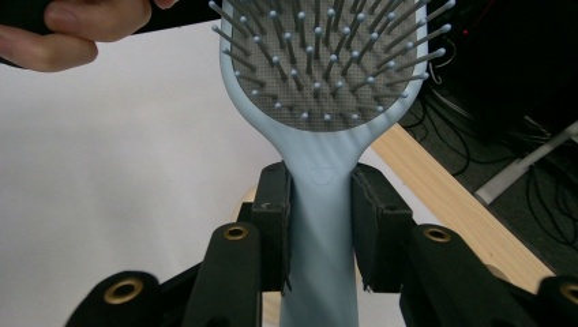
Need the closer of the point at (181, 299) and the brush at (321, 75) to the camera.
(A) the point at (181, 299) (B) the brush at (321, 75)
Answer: A
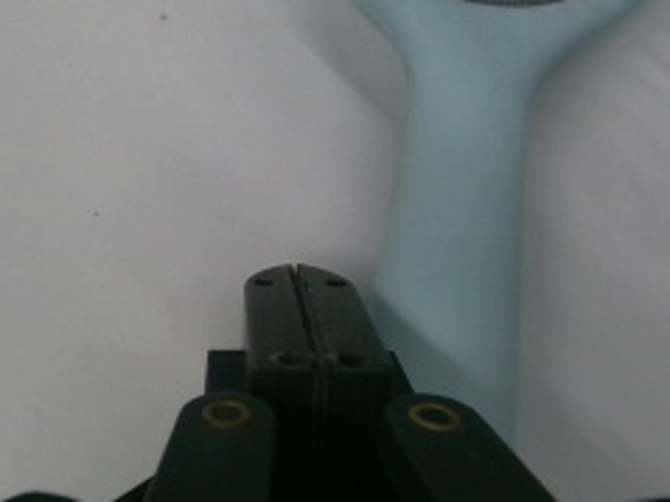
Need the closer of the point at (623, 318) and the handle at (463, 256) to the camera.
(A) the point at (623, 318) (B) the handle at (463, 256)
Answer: B
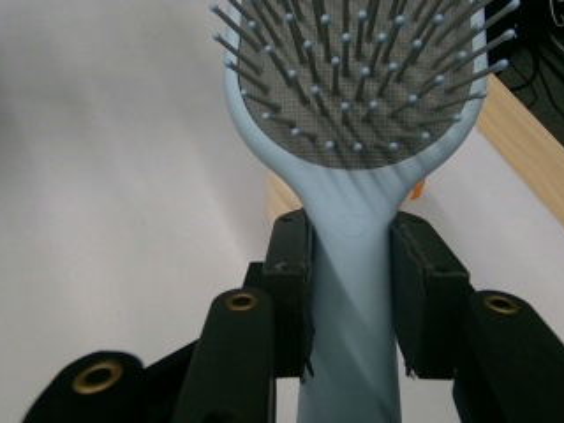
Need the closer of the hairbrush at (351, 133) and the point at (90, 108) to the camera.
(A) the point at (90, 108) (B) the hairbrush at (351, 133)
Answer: B
